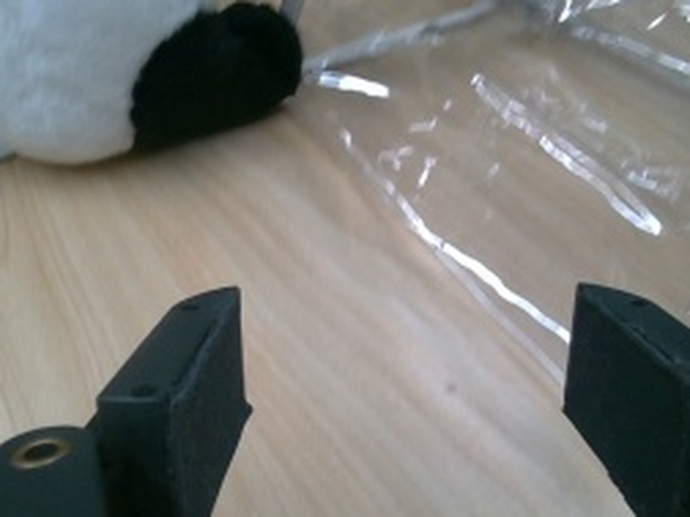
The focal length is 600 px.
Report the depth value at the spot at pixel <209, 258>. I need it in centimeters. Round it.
It's 22 cm away.
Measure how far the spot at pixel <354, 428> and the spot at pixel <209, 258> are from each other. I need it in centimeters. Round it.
9 cm
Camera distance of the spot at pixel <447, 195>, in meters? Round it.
About 0.25 m from the camera.
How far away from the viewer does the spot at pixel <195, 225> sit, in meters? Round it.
It's about 0.23 m away.
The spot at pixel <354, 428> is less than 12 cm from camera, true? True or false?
false
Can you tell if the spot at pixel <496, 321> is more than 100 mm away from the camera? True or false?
true
